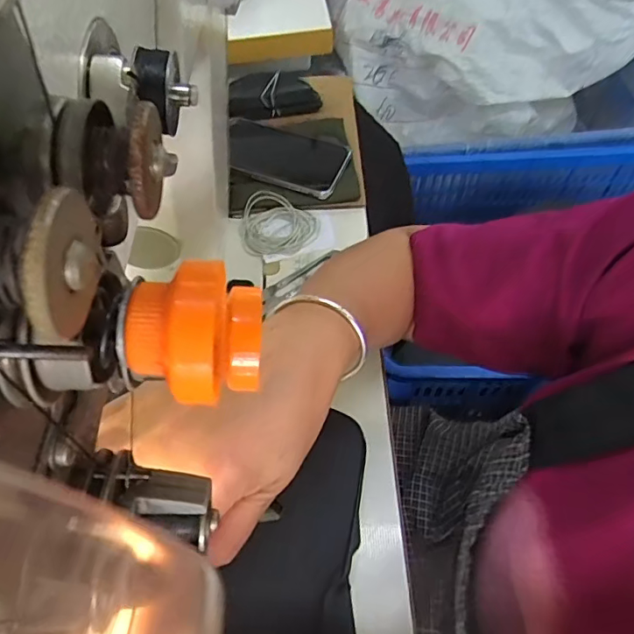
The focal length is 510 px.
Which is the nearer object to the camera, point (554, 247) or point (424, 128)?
point (554, 247)

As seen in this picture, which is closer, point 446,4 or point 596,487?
point 596,487

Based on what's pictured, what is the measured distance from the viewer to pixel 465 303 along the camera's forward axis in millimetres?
352

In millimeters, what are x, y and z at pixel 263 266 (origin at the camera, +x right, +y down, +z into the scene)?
(-57, -54, 528)

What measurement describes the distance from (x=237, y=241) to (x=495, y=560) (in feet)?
1.238

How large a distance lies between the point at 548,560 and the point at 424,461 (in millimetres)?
285

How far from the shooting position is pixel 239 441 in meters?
0.219

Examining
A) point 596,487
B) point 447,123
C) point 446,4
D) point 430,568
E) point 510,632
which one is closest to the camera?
point 596,487

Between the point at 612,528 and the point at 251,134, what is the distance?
51.6 cm

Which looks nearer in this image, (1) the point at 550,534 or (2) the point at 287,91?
(1) the point at 550,534

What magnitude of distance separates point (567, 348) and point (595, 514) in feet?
0.300

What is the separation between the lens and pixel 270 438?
0.230m

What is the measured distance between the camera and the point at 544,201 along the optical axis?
950 mm

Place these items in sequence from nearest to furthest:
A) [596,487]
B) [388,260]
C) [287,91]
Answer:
1. [596,487]
2. [388,260]
3. [287,91]

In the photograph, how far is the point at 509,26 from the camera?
2.738 ft

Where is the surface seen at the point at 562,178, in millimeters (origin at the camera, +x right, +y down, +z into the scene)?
(441, -251, 914)

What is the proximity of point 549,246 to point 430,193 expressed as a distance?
0.674 m

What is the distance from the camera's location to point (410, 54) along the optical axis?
901 millimetres

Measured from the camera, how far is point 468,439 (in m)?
0.567

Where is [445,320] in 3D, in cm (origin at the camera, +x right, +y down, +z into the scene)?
(9.3, 0.2, 37.3)

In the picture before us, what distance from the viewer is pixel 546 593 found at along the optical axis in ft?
0.903

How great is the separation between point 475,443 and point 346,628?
0.267 meters

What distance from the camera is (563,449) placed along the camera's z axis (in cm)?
28.1
